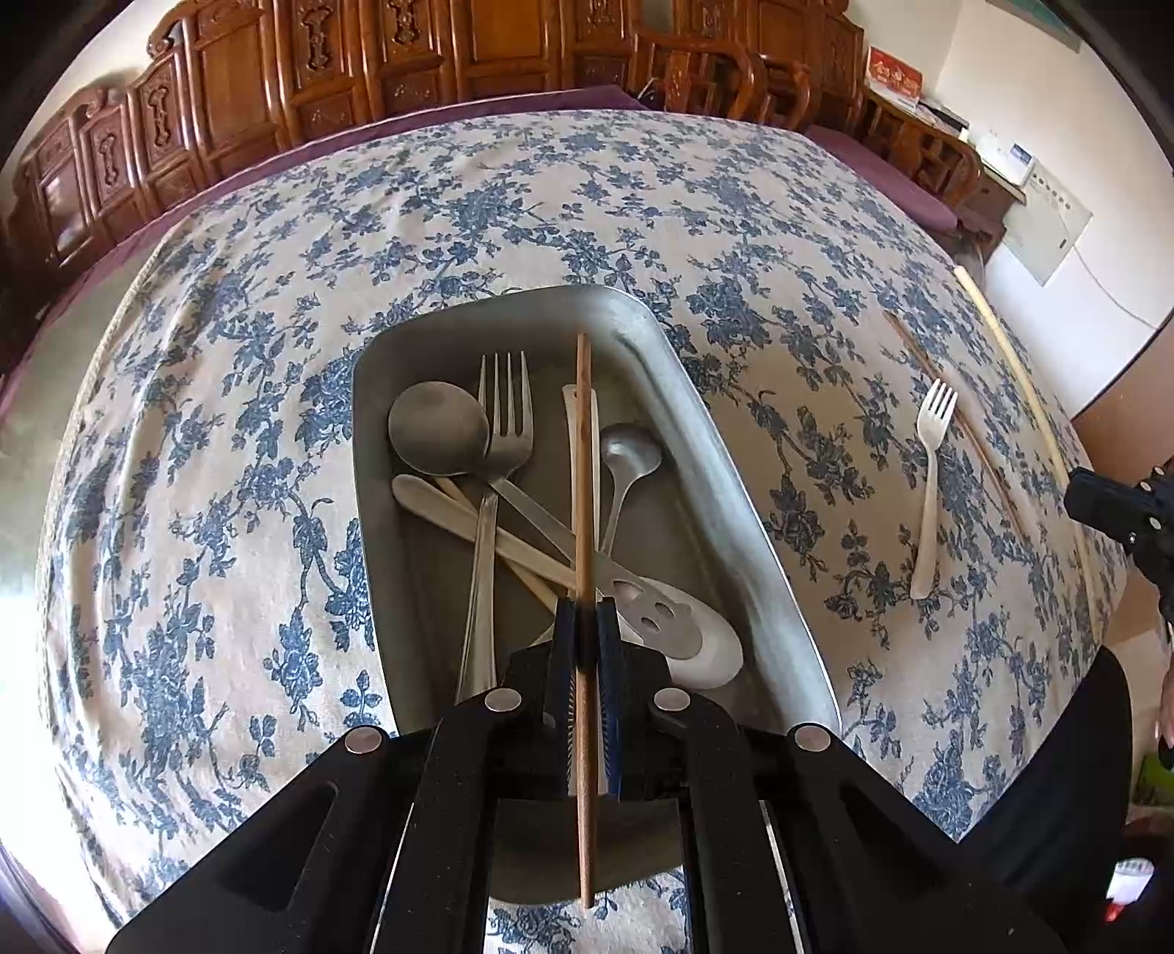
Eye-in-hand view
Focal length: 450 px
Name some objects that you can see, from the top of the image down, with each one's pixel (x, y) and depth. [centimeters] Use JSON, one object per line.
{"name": "metal fork", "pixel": [937, 409], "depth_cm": 22.6}
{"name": "metal spoon", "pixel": [436, 428], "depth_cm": 18.2}
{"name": "metal fork", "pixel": [511, 446], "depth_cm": 19.3}
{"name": "metal spoon", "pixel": [630, 453], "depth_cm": 19.4}
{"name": "gray metal tray", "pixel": [693, 525], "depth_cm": 18.9}
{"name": "white plastic spoon", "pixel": [720, 657], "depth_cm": 14.5}

